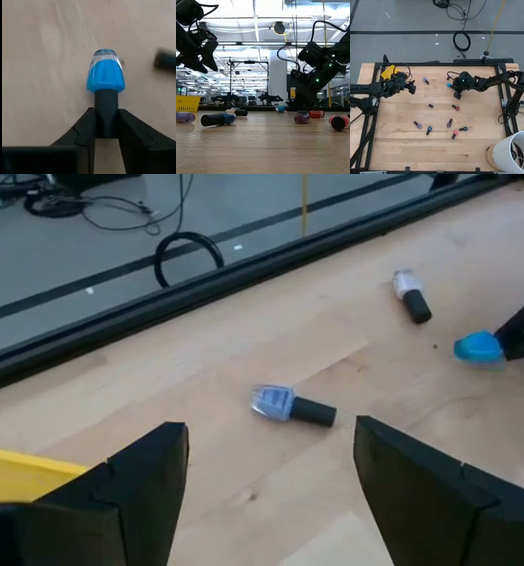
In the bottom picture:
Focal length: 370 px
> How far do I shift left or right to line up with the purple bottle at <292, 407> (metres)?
Seen from the wrist camera, the purple bottle at <292, 407> is offset from the fingertips by 0.030 m to the right.
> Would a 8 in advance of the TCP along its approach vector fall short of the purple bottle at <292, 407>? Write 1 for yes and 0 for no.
0
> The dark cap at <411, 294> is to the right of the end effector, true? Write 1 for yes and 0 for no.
1
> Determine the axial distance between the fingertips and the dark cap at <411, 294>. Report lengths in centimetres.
The forward offset of the dark cap at <411, 294> from the gripper's fingertips along the tool axis is 24.8 cm.
